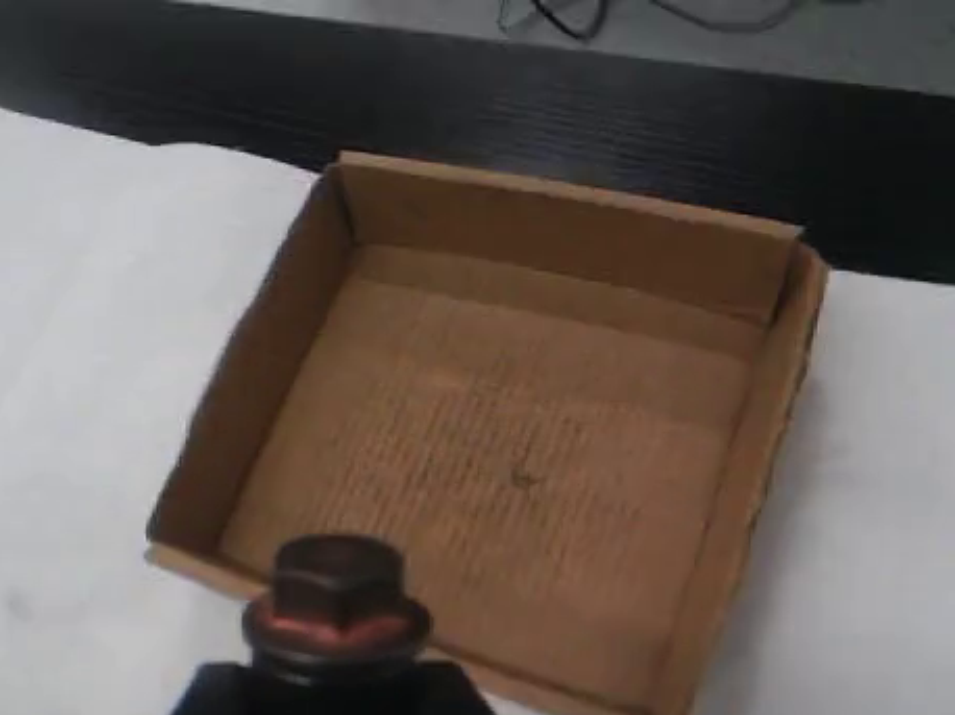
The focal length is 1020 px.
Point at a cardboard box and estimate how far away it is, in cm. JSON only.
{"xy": [524, 380], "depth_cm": 34.3}
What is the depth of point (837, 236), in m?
0.34
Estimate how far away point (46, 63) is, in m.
0.46
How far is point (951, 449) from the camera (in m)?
0.30
